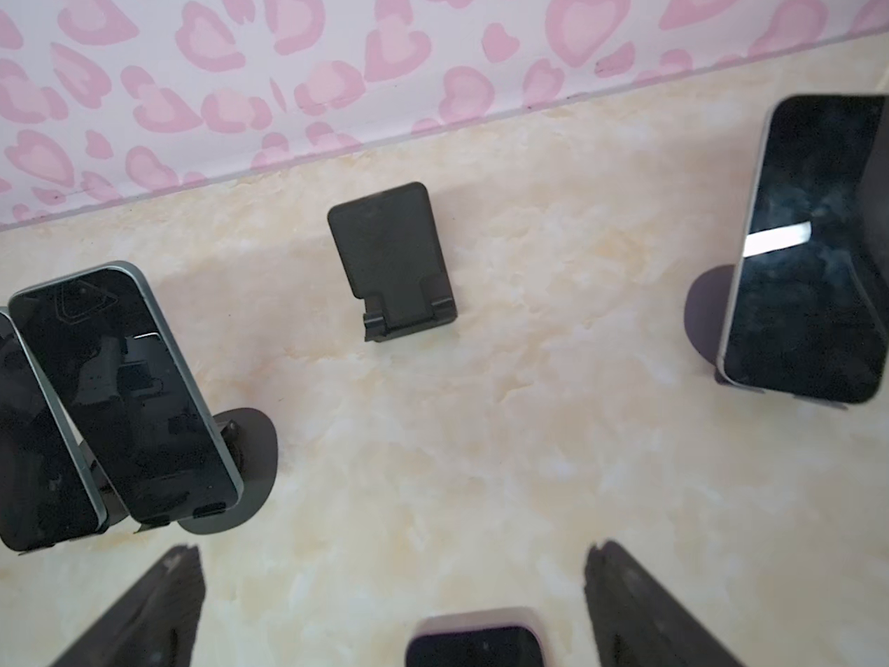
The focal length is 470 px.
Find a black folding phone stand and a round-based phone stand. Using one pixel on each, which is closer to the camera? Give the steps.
Black folding phone stand: at (386, 238), depth: about 31.7 cm
Round-based phone stand: at (246, 427), depth: about 35.2 cm
Depths: 31.7 < 35.2
Answer: black folding phone stand
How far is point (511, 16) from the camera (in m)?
0.431
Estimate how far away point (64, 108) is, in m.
0.506
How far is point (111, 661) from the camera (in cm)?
6.8
